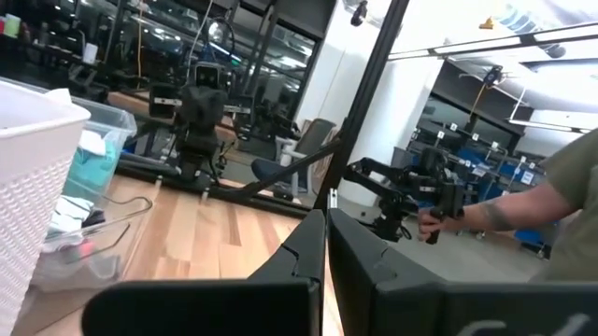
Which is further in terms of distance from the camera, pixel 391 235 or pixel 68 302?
pixel 391 235

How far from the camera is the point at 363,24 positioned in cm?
431.6

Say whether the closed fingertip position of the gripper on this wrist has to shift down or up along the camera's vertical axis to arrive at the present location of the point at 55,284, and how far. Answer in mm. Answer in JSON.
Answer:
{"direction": "down", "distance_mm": 106}

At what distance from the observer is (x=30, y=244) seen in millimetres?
189

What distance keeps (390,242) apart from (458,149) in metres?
4.674

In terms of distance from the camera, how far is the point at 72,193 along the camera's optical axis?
49.5 cm

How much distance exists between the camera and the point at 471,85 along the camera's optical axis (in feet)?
15.625

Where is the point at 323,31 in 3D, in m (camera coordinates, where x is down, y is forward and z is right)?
(-1.994, 4.301, 0.324)

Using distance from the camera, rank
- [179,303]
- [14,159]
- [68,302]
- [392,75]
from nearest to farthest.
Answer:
[179,303], [14,159], [68,302], [392,75]

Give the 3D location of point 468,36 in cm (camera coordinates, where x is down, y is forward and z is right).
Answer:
(-128.5, 287.0, 160.4)

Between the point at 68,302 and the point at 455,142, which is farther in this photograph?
the point at 455,142

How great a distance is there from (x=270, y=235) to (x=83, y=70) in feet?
12.835

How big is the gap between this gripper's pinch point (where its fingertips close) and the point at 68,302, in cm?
34.6

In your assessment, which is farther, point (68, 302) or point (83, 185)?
point (83, 185)

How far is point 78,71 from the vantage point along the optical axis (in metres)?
3.410

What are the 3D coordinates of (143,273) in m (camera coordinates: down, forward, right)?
(0.136, 0.400, -0.210)

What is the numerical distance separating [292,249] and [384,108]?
457.3 centimetres

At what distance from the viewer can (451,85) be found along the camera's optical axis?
474.1 centimetres

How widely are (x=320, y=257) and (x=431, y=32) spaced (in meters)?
3.880

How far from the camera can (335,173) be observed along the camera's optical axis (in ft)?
2.712

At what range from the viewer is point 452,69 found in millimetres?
4681

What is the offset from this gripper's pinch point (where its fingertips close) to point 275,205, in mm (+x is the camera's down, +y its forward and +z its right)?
(74, 701, -79)

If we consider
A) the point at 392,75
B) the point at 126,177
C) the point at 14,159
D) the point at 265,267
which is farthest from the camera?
the point at 392,75

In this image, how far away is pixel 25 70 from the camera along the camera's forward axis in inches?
129.55

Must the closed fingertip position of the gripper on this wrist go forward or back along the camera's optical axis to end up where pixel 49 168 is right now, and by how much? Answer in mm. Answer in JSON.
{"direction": "forward", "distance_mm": 58}

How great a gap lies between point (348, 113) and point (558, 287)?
0.785 meters

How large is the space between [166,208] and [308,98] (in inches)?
161.05
